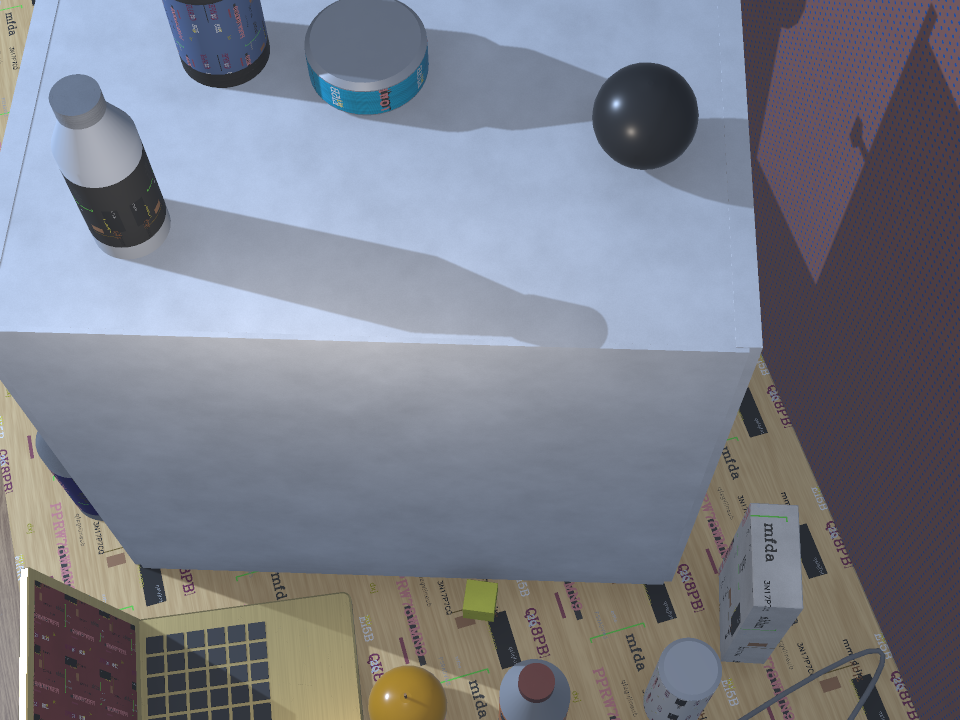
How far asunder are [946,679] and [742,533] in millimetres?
456

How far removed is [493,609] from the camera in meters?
1.270

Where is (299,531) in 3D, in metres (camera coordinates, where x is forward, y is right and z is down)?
(1.210, -0.159, 0.151)

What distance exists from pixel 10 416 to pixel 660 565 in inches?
26.38

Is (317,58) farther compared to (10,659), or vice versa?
(10,659)

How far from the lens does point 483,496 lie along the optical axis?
43.99 inches

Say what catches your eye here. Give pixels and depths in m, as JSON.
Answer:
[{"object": "box", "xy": [760, 583], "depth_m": 1.123}, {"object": "ball", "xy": [645, 116], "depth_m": 0.879}]

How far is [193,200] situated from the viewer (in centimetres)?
92.7

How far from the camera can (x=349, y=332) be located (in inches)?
34.70

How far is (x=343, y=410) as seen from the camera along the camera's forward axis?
975 mm

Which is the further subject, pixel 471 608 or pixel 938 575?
pixel 938 575

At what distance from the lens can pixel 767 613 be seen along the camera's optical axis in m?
1.132

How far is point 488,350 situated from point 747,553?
1.280ft

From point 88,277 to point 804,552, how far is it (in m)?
0.749

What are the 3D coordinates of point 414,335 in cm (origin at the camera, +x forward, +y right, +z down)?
(88.0, -4.2, -1.6)

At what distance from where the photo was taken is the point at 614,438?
100.2 centimetres

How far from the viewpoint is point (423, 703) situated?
1.199 meters

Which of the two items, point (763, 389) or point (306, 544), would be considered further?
point (763, 389)
